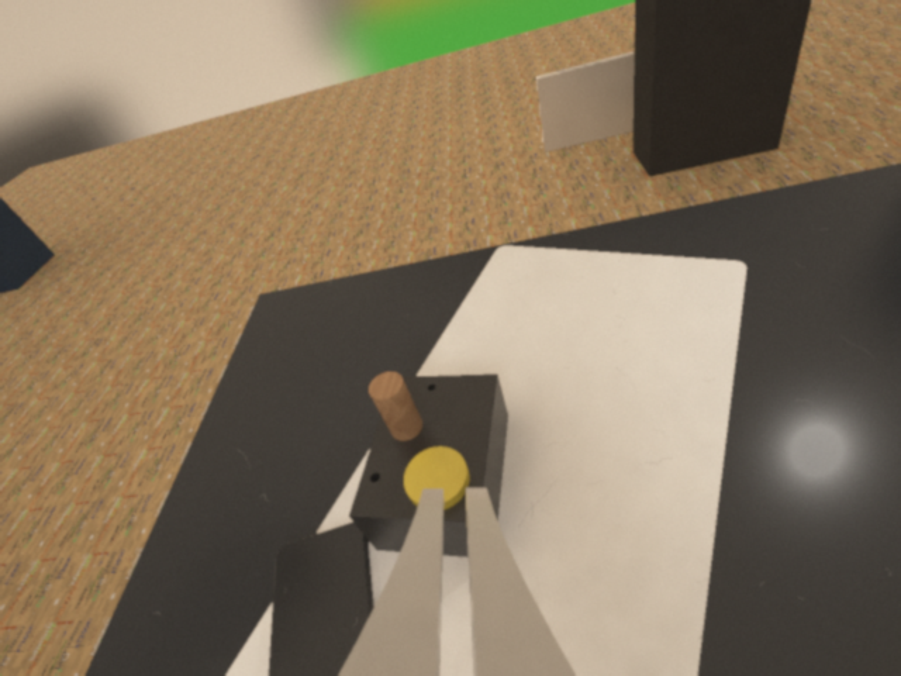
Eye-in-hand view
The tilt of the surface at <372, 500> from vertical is 90°.
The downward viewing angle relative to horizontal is 42°.
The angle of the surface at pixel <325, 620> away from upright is 90°.
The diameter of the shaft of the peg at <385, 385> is 2.4 cm.
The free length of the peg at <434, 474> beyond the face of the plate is 0.8 cm.
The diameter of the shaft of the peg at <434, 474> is 4.2 cm.
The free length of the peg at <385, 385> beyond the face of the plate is 4.8 cm.
